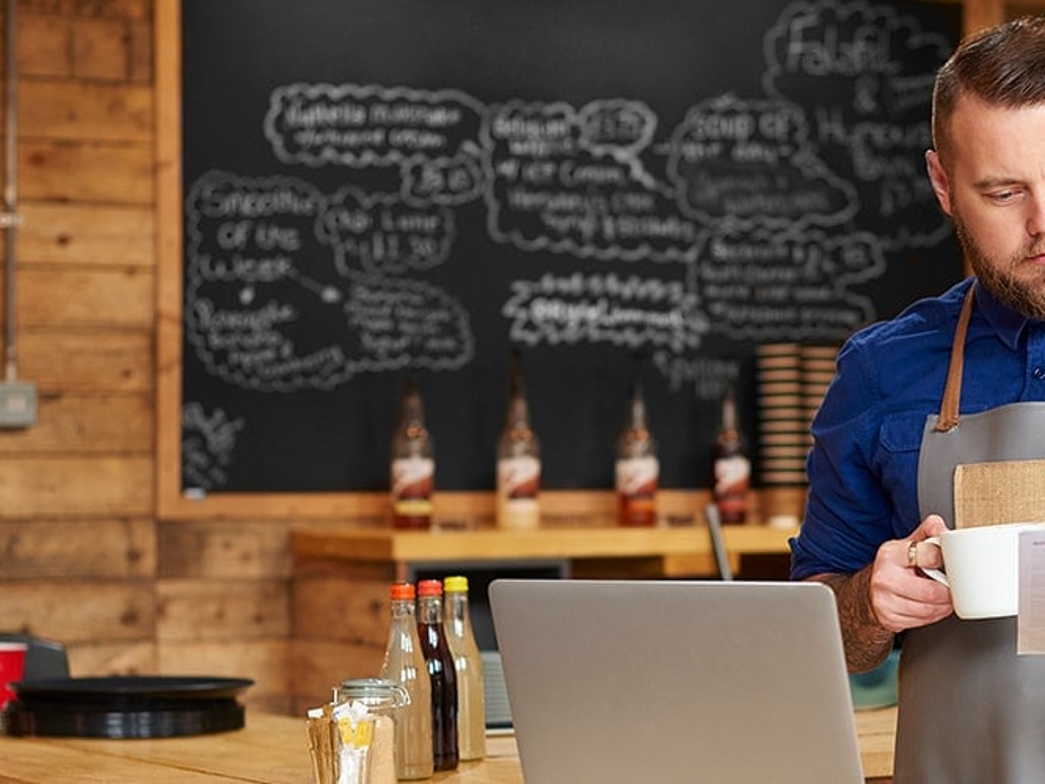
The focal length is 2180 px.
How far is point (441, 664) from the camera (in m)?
2.385
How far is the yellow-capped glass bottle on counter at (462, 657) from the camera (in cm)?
244.3
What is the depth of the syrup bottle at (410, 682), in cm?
234.0
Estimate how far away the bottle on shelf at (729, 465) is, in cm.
523.8
